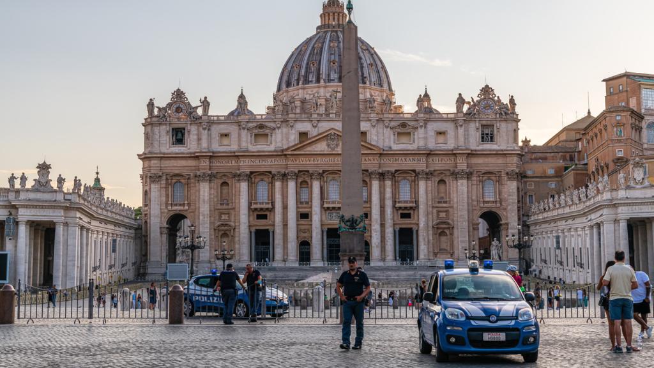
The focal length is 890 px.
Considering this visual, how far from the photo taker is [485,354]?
17.3 meters

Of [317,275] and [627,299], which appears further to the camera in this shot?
[317,275]

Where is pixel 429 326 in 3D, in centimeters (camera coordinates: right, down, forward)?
(206, 286, 1789)

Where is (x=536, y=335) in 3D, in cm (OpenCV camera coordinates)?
(391, 283, 1666)

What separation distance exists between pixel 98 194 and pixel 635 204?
43.6 meters

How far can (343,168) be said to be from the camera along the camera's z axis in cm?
2923

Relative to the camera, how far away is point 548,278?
7862 centimetres

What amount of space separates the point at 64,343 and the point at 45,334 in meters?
2.60

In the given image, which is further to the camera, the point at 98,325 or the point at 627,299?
the point at 98,325

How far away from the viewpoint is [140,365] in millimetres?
16547

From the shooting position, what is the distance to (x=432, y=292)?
1852cm

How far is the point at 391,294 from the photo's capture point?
42.3 meters

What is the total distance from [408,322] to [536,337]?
11.8 m

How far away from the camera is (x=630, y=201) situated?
55.7 meters

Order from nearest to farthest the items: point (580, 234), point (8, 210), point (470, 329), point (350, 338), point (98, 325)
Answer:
point (470, 329), point (350, 338), point (98, 325), point (8, 210), point (580, 234)

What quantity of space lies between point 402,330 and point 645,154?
2281 inches

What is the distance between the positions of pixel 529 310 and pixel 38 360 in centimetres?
950

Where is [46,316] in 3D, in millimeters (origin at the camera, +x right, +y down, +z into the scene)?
(-9550, 4519, 30406)

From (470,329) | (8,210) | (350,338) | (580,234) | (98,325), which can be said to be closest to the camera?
(470,329)

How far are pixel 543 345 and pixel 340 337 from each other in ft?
16.5

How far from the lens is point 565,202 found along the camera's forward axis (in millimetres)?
71500

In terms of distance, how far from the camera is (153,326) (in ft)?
84.8

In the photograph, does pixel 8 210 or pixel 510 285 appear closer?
pixel 510 285
